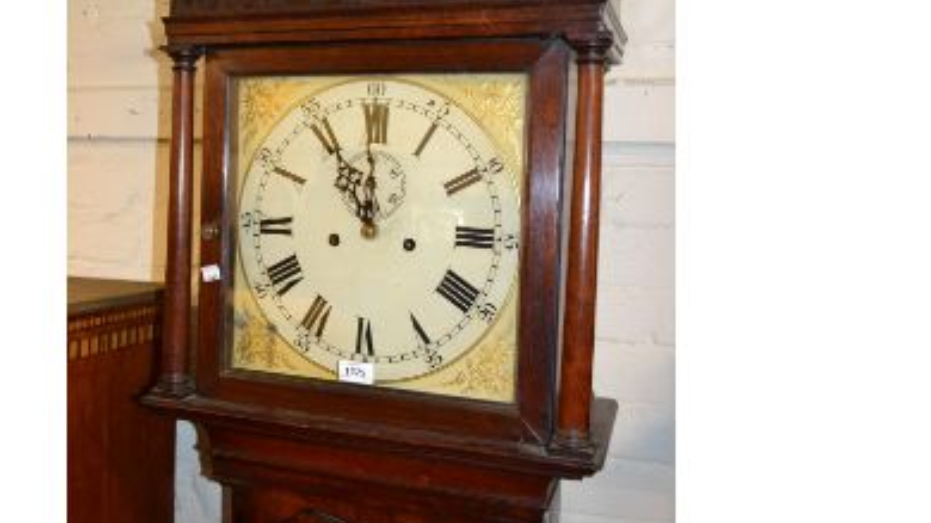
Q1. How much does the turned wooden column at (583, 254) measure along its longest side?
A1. 403 mm

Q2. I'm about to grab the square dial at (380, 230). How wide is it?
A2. 319 mm

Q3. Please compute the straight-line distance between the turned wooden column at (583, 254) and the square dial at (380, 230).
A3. 225 mm

